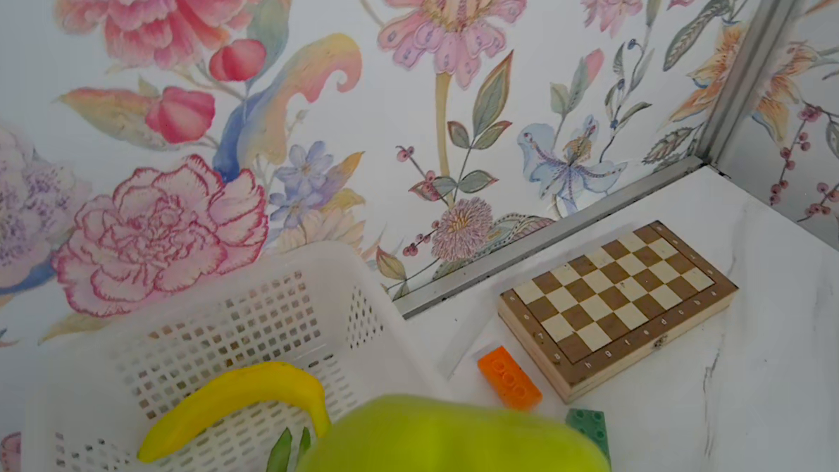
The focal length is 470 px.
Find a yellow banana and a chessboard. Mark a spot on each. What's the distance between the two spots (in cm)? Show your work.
Yellow banana: at (229, 404), depth ≈ 42.2 cm
Chessboard: at (618, 296), depth ≈ 51.3 cm
Difference in the image plane ≈ 38.9 cm
Depth difference = 51.3 − 42.2 = 9.1 cm
Total distance = √(difference in the image plane² + depth difference²) = √(38.9² + 9.1²) = 40.0 cm
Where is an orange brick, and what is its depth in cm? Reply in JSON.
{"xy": [508, 378], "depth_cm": 46.8}
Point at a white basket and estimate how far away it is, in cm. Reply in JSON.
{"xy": [217, 315], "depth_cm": 41.8}
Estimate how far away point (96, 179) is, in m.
0.324
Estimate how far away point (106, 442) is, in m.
0.382
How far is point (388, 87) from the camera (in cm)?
41.3
